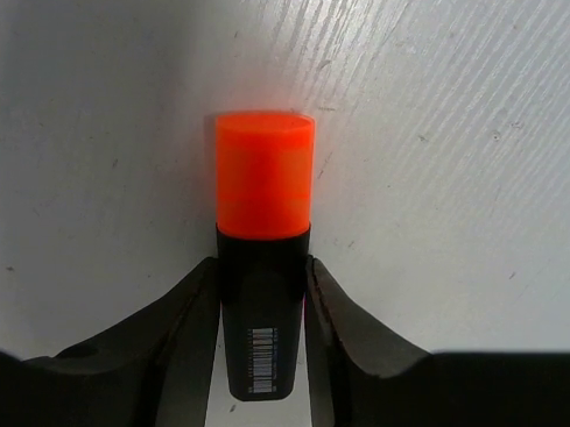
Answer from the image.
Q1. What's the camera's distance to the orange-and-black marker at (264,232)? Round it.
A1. 13 cm

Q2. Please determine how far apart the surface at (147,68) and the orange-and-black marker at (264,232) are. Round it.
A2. 5 cm

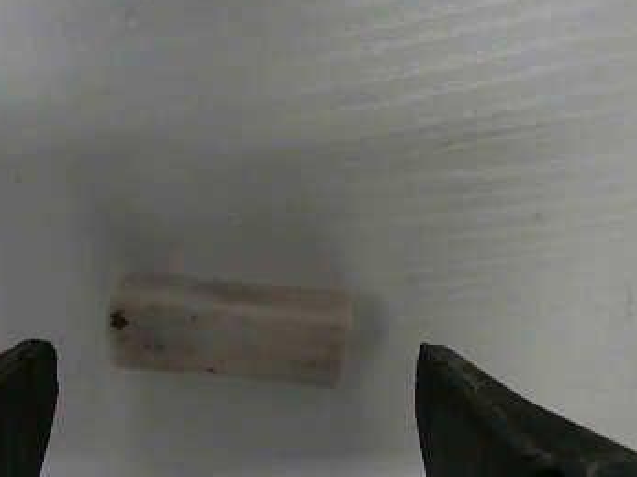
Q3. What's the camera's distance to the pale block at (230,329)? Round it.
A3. 16 cm

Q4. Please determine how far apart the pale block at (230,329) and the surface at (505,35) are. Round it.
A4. 8 cm

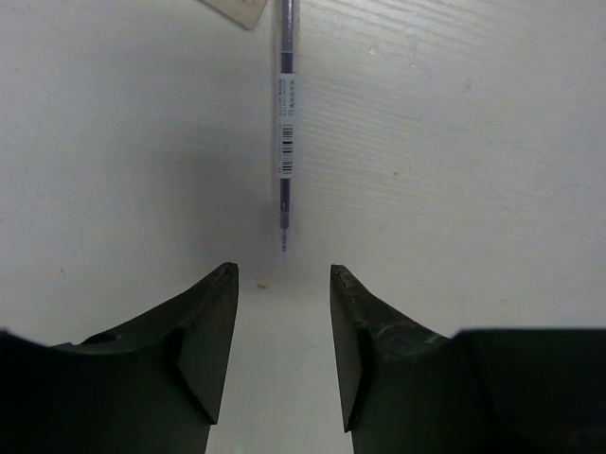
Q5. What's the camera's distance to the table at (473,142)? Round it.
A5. 19 cm

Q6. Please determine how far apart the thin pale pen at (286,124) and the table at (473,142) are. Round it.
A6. 10 cm

